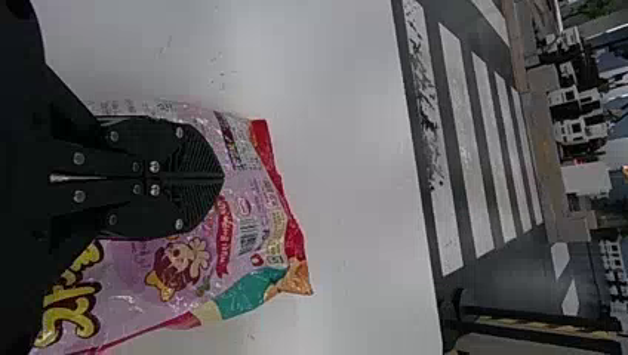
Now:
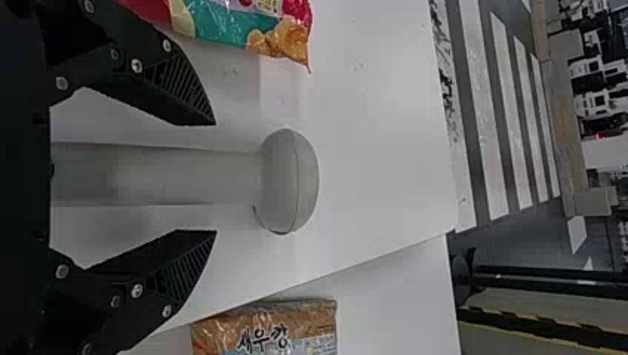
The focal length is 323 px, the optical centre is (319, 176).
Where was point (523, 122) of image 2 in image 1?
[505, 154]
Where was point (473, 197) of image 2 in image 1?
[459, 237]
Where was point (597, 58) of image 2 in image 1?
[573, 88]
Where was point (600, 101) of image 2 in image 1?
[577, 128]
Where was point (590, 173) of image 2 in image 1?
[570, 197]
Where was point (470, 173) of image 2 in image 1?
[455, 214]
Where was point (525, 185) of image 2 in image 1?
[508, 217]
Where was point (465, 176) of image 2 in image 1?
[451, 218]
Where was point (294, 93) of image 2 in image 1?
[295, 321]
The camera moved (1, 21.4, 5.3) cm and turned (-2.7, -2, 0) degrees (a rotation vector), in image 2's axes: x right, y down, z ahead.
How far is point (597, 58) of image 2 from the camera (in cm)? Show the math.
Same point in image 1: (573, 88)
Lens distortion: small
Without the rotation = (573, 88) rotated by (2.7, 2, 0) degrees = (596, 69)
Disparity in y = 69 - 58 = 11 px
Pixels from centre = 69 - 176 = -107 px
Depth = (focal length · move down - pixels from centre · move ahead) / disparity = (323 · 21.4 - (-107) · 5.3) / 11 = (6912.2 - (-567.1)) / 11 = 7479.3 / 11 = 679.9 cm
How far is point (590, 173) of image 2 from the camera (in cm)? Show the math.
Same point in image 1: (570, 197)
Lens distortion: small
Without the rotation = (570, 197) rotated by (2.7, 2, 0) degrees = (588, 182)
Disparity in y = 182 - 173 = 9 px, too small to triangulate
Depth ≈ 721.8 cm
